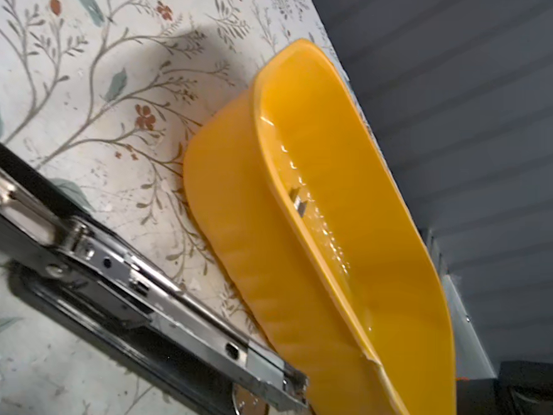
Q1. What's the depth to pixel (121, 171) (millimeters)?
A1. Close to 202 millimeters.

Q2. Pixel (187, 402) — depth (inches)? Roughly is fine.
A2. 8 inches, roughly.

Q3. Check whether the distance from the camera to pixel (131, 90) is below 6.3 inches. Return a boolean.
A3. False

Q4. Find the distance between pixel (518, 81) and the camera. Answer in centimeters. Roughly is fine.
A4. I'd estimate 60 centimeters.

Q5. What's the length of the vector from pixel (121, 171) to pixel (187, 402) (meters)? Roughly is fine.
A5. My estimate is 0.11 meters.

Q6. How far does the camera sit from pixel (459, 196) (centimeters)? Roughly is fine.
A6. About 68 centimeters.

